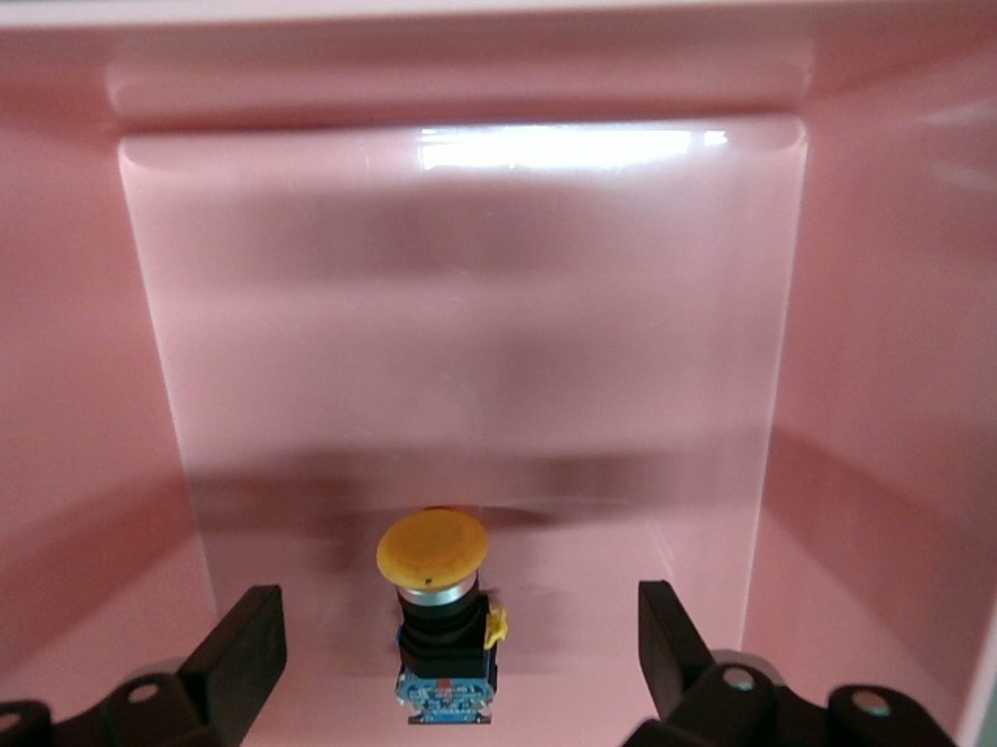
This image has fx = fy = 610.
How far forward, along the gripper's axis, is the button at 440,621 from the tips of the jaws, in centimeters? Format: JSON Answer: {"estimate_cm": 4.6}
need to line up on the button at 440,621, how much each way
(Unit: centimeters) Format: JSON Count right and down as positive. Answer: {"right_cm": -1.1, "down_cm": 3.3}
